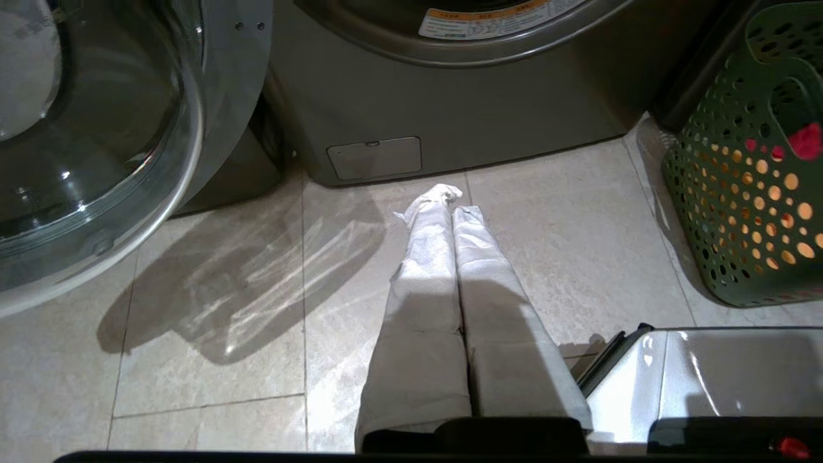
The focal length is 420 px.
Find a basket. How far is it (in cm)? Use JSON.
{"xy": [739, 212], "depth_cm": 58.0}
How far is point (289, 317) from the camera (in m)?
0.743
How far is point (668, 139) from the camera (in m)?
0.827
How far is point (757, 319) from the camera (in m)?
0.681
